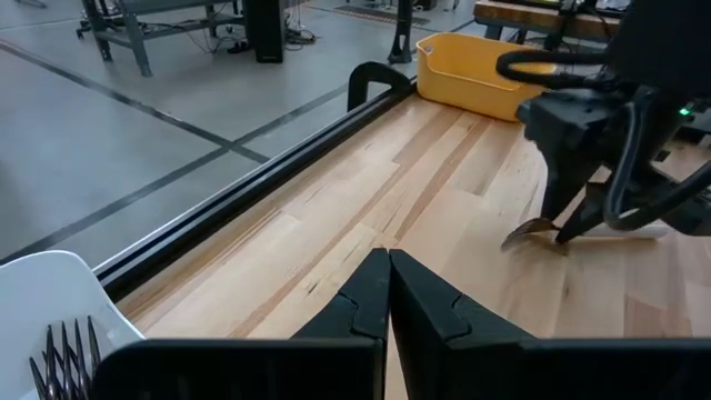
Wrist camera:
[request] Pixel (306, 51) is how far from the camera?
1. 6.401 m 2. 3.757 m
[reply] 2
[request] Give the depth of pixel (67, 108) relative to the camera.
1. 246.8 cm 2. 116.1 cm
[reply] 1
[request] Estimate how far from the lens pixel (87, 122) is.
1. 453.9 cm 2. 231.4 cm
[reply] 2
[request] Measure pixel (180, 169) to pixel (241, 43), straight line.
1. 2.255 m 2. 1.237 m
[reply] 1
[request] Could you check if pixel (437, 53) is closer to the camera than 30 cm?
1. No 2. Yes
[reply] 1
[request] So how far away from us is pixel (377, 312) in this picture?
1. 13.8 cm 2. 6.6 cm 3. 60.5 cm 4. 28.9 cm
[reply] 2
